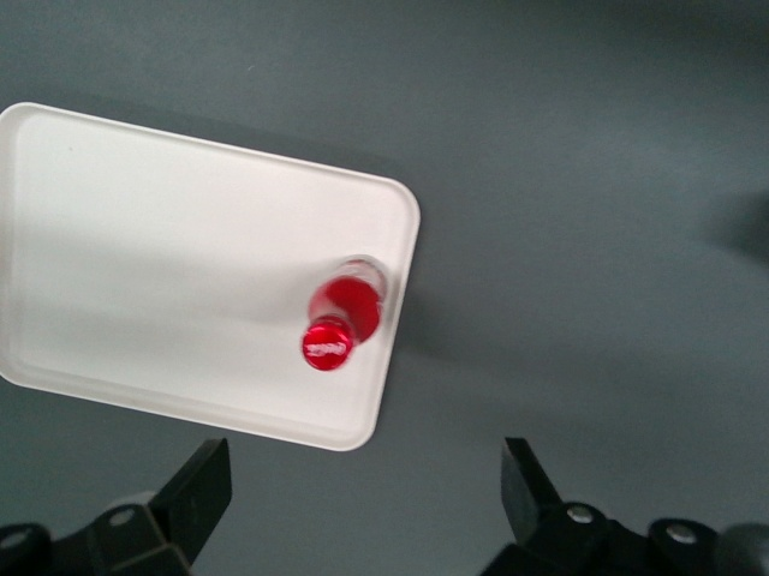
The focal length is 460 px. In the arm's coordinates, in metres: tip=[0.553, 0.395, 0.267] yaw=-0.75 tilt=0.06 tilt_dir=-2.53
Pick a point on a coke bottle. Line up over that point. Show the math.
Coke bottle: pixel (341, 316)
Spot straight below the gripper: (380, 319)
Gap right in the picture ~ -0.020 m
Gap up in the picture ~ 0.016 m
Picture right, in the arm's axes = (cos(yaw), sin(yaw)) = (cos(-0.75), sin(-0.75)) = (0.732, -0.682)
Picture up, in the arm's axes = (-sin(yaw), cos(yaw)) = (0.682, 0.732)
Move = gap right * picture right + gap up * picture up = -0.020 * (0.732, -0.682) + 0.016 * (0.682, 0.732) = (-0.004, 0.025) m
Target = tip + move = (0.553, 0.395) + (-0.004, 0.025) = (0.549, 0.420) m
Distance to move = sqrt((-0.004)**2 + 0.025**2) = 0.025 m
Lined up before the move (within 0.02 m)? 0.025 >= 0.02, so no
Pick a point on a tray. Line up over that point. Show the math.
Tray: pixel (158, 240)
Spot straight below the gripper: (380, 319)
Gap right in the picture ~ -0.210 m
Gap up in the picture ~ 0.049 m
Picture right, in the arm's axes = (cos(yaw), sin(yaw)) = (cos(-0.75), sin(-0.75)) = (0.732, -0.682)
Picture up, in the arm's axes = (-sin(yaw), cos(yaw)) = (0.682, 0.732)
Move = gap right * picture right + gap up * picture up = -0.210 * (0.732, -0.682) + 0.049 * (0.682, 0.732) = (-0.120, 0.179) m
Target = tip + move = (0.553, 0.395) + (-0.120, 0.179) = (0.433, 0.574) m
Distance to move = sqrt((-0.120)**2 + 0.179**2) = 0.216 m
Lined up before the move (within 0.02 m)? 0.216 >= 0.02, so no
